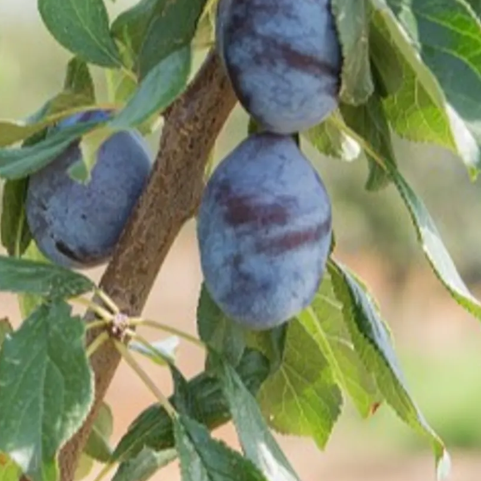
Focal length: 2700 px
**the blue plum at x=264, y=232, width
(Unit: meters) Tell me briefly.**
From the image, the width of the blue plum at x=264, y=232 is estimated at 0.029 m.

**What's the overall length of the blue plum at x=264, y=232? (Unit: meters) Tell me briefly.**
The maximum extent of the blue plum at x=264, y=232 is roughly 0.043 m.

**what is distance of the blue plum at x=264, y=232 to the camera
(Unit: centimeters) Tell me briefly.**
The camera sees the blue plum at x=264, y=232 at a depth of 58.6 cm.

